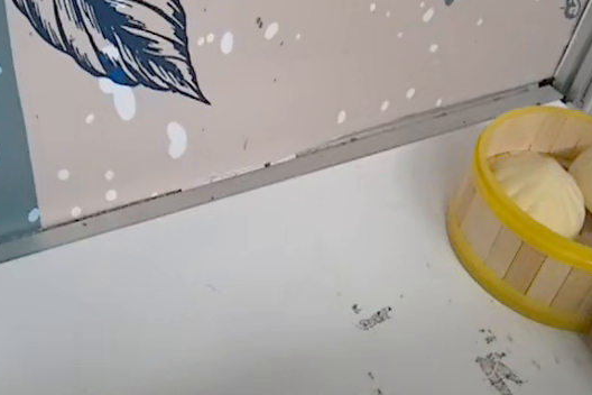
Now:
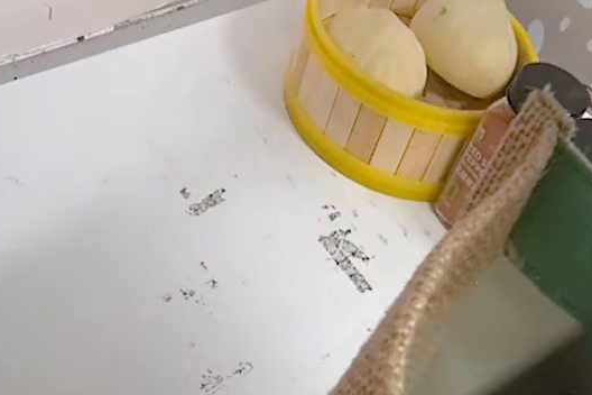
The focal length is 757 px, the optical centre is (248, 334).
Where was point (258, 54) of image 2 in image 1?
[424, 186]
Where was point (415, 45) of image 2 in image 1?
[575, 190]
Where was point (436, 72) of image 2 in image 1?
out of view
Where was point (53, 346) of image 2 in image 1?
out of view
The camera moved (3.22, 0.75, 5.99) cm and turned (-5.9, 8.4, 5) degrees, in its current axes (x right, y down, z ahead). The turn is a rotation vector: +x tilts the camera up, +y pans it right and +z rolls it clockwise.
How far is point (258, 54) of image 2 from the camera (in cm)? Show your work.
Same point in image 1: (424, 186)
Lens distortion: small, but non-square pixels can throw off triangulation
Depth by eye ≈ 55.9 cm
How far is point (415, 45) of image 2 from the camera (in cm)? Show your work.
Same point in image 1: (575, 190)
Lens distortion: small, but non-square pixels can throw off triangulation
Depth by eye ≈ 49.0 cm
